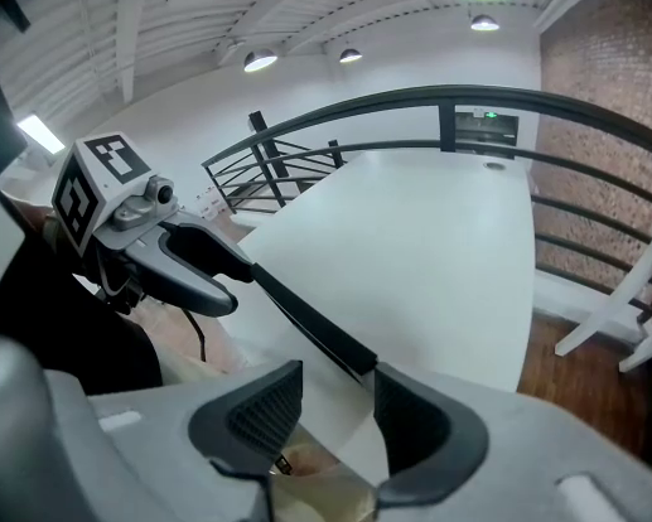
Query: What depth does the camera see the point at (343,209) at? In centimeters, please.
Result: 44.4 cm
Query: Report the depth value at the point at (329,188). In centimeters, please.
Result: 56.5 cm
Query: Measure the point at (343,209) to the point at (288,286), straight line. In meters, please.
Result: 0.233 m
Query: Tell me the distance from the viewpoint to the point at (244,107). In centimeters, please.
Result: 315.6 cm
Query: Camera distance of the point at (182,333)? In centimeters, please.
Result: 162.7 cm
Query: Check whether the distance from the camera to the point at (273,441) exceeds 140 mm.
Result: No
